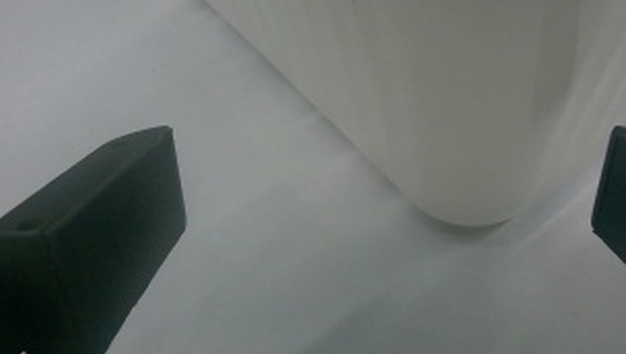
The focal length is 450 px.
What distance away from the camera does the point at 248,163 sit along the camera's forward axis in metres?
0.172

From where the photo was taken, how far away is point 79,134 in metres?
0.203

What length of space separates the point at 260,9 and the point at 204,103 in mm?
60

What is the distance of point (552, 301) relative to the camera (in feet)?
0.387

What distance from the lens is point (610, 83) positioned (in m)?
0.093

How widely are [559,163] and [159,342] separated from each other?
12.4 cm

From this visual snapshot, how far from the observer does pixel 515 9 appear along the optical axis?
6.1cm

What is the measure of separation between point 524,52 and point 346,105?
0.069 m

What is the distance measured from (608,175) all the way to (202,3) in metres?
0.222

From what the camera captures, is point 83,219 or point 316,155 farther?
point 316,155

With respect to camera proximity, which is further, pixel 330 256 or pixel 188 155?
pixel 188 155

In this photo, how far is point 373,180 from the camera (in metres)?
0.155

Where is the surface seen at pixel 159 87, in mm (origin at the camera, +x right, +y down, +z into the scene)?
(-70, -41, 211)

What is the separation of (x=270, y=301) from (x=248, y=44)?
5.08 inches

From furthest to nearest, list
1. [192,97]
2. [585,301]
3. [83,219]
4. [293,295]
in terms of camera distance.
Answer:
[192,97]
[293,295]
[585,301]
[83,219]

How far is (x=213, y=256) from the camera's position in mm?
152

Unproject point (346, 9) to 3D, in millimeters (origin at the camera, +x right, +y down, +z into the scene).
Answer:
(7, -35, 92)

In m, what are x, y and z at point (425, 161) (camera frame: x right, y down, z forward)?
(0.028, -0.004, 0.108)

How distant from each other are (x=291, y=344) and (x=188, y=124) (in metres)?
0.104

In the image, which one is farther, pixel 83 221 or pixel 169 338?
pixel 169 338

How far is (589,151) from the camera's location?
13.1cm

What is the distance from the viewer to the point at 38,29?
0.266 metres

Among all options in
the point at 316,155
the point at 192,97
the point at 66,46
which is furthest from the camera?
the point at 66,46
